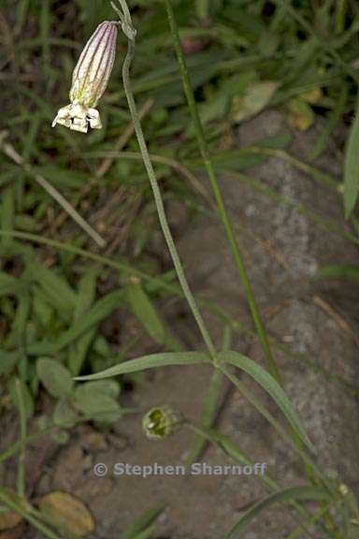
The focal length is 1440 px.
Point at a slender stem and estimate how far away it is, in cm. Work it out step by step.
Position in the image: (159, 200)
Edge pixels: (128, 35), (215, 360)
Size in pixels = √((215 - 128)² + (360 - 35)²) = 336 px
Real size ≈ 6.0 cm
Depth = focal length × real size / size in pixels = 1440 × 6.0 / 336 = 25.7 cm
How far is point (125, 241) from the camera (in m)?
0.376
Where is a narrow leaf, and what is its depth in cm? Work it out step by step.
Position in the image: (150, 363)
Edge pixels: (76, 378), (207, 354)
Size in pixels = √((207 - 76)² + (378 - 354)²) = 133 px
Real size ≈ 2.4 cm
Depth = focal length × real size / size in pixels = 1440 × 2.4 / 133 = 26.0 cm
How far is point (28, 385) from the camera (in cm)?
34.8
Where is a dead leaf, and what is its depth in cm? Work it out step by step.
Position in the image: (67, 513)
Edge pixels: (43, 497), (93, 530)
Size in pixels = √((93 - 43)² + (530 - 497)²) = 60 px
Real size ≈ 1.3 cm
Depth = focal length × real size / size in pixels = 1440 × 1.3 / 60 = 31.2 cm
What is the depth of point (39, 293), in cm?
35.6
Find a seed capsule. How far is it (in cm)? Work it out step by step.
Position in the image: (90, 80)
Edge pixels: (73, 129), (110, 21)
Size in pixels = √((110 - 73)² + (129 - 21)²) = 114 px
Real size ≈ 2.0 cm
Depth = focal length × real size / size in pixels = 1440 × 2.0 / 114 = 25.3 cm
